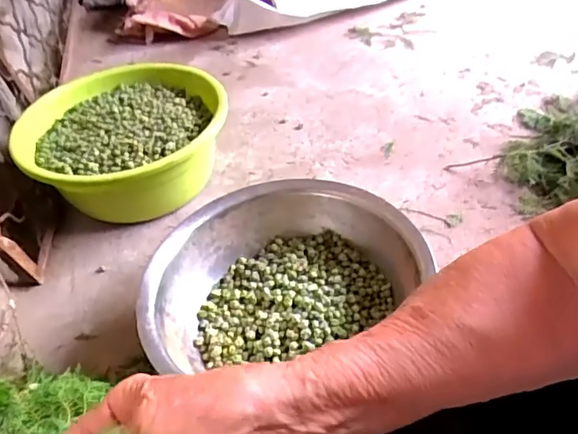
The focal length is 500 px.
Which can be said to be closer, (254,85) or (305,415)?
(305,415)

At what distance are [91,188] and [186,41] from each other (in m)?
0.92

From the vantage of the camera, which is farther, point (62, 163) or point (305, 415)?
point (62, 163)

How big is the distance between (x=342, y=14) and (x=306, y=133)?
0.73m

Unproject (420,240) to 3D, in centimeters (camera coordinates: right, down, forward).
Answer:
(20.0, 3.6, 75.7)

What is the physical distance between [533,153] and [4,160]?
1.06 metres

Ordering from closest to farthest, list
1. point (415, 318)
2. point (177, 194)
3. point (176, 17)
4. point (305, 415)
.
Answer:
point (305, 415) → point (415, 318) → point (177, 194) → point (176, 17)

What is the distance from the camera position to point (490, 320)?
0.26 meters

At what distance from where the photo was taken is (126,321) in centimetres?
89.1

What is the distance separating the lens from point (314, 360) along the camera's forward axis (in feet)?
0.79

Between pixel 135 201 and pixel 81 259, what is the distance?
0.537 ft

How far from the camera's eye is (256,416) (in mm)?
220

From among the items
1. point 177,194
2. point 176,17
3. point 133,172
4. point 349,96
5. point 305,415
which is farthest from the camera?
point 176,17

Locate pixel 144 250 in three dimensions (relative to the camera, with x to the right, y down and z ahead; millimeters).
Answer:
(-291, 67, 1009)

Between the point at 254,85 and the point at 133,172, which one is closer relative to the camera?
the point at 133,172

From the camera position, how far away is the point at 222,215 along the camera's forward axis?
2.908 ft

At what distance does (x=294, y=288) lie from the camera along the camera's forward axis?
2.773 feet

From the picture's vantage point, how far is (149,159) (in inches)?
38.55

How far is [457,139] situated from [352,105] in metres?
0.30

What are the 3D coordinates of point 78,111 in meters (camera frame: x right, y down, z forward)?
(-0.475, -0.239, 1.130)

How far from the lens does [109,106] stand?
1.12 metres

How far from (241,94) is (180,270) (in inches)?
27.27

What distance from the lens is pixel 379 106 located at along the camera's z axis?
1322mm
